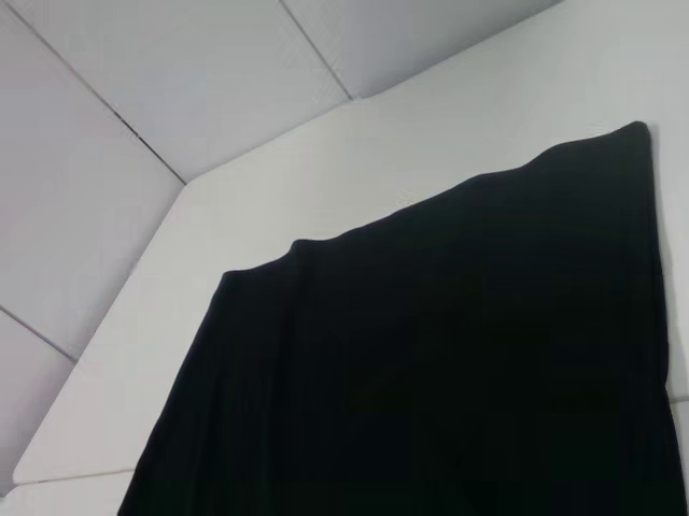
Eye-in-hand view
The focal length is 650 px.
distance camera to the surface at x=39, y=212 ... 93.5cm
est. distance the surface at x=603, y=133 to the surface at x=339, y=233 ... 28.8cm
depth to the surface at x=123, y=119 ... 105.3cm
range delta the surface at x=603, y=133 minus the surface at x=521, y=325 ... 9.1cm
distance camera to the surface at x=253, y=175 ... 98.7cm
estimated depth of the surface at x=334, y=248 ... 70.1cm
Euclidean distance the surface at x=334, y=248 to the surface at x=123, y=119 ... 53.8cm
